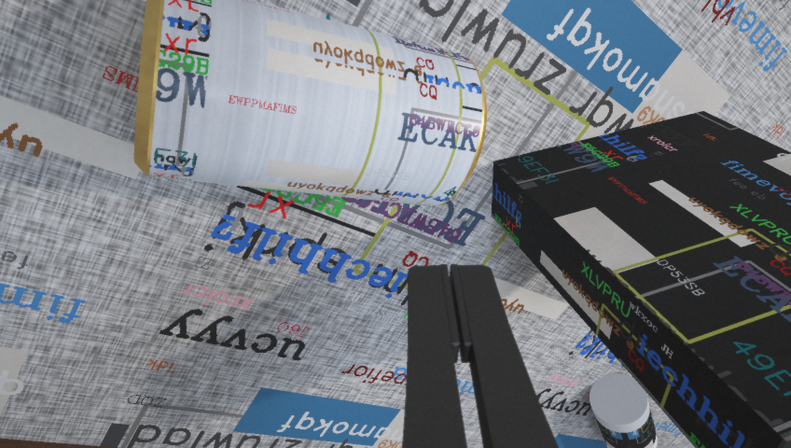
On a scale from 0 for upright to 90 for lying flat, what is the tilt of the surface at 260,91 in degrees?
67
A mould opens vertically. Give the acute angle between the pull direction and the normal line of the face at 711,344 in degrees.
90
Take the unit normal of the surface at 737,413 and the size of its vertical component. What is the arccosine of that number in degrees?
90
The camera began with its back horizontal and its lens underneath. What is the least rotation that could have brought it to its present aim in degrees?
38
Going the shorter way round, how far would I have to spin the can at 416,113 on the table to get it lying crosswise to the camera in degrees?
18
